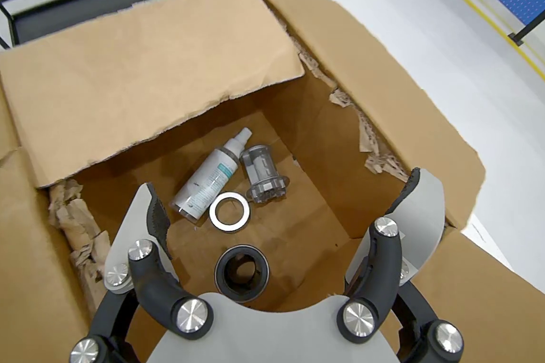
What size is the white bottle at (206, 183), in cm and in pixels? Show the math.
True size ~ 13.6 cm
Opposite edges: (181, 214), (250, 130)
Apparent size = sqrt((250 - 181)**2 + (214 - 130)**2) = 109 px
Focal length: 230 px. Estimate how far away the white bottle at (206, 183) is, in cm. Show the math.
Depth = focal length * true size / apparent size = 230 * 13.6 / 109 = 28.7 cm
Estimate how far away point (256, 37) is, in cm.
20.8
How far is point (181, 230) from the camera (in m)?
0.279
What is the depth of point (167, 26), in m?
0.194
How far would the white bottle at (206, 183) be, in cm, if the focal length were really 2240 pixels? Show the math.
Depth = focal length * true size / apparent size = 2240 * 13.6 / 109 = 279.5 cm
